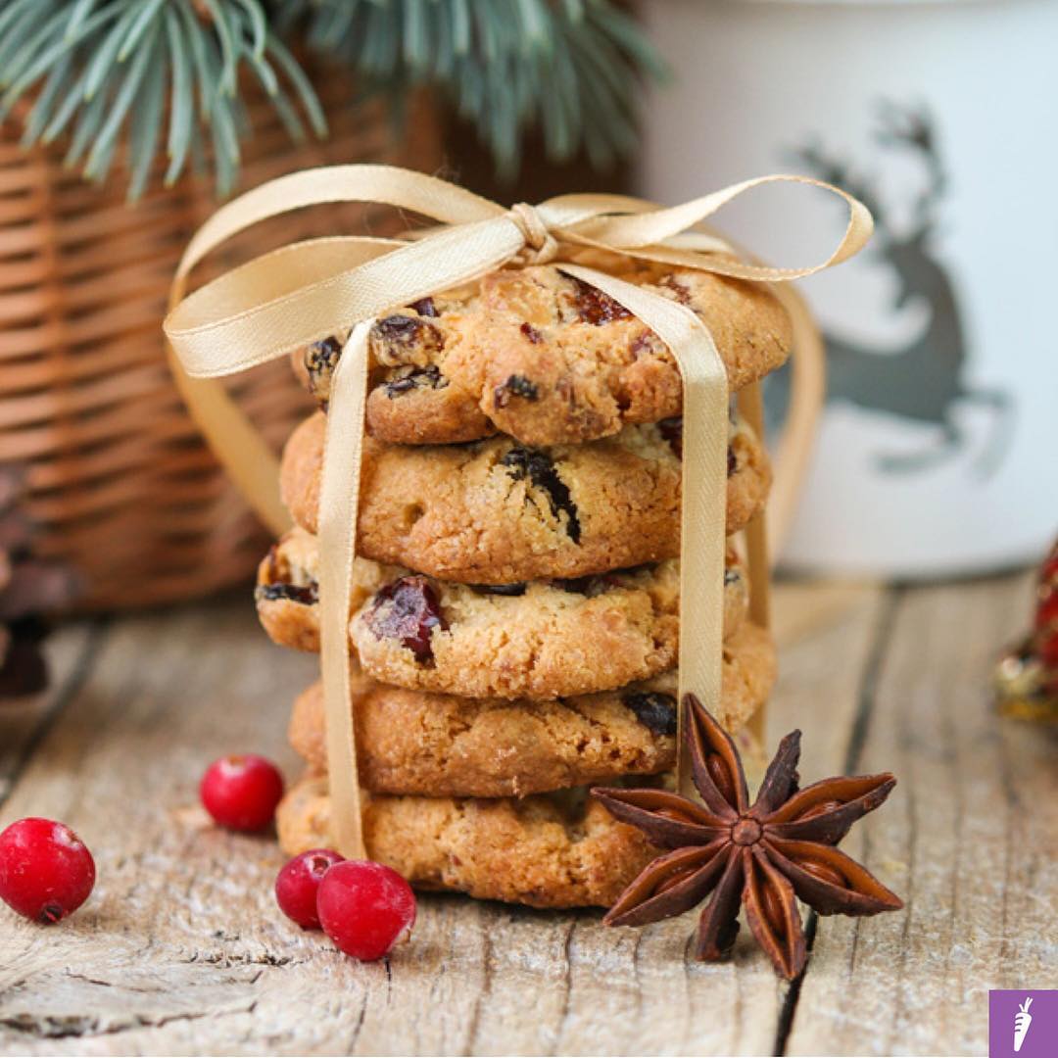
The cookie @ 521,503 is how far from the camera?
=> Around 0.28 metres.
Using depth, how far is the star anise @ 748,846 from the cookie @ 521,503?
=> Around 0.05 metres.
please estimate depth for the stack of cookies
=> Around 0.28 metres.
